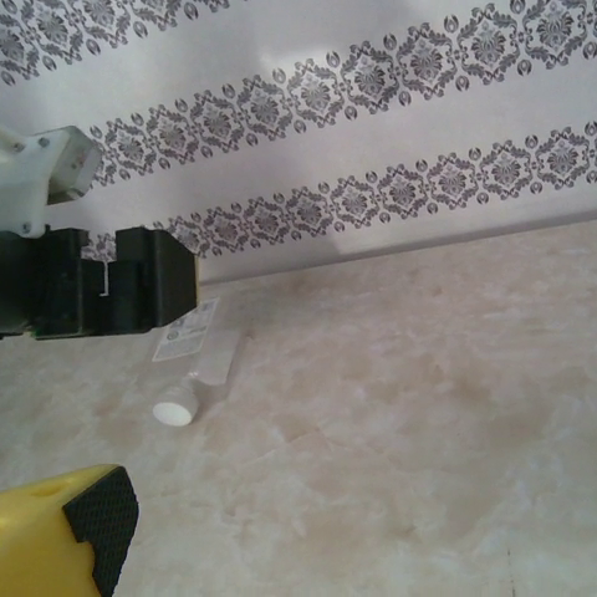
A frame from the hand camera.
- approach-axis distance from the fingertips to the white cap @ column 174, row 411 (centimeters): 31.0
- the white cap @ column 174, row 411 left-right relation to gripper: left
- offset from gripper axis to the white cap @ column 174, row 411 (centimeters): left by 18.8, down by 22.5
